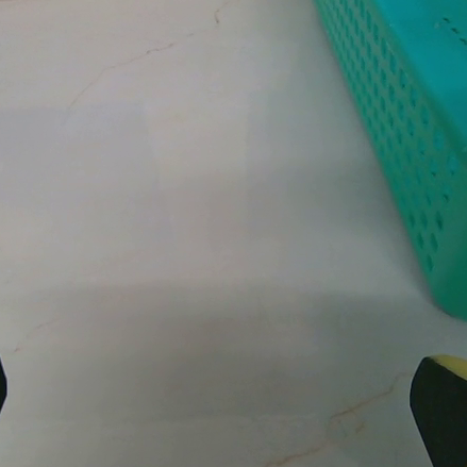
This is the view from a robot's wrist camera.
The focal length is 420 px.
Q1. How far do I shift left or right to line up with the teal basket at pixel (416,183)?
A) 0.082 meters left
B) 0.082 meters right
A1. B

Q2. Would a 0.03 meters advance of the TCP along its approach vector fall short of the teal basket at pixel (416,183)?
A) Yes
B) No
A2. A

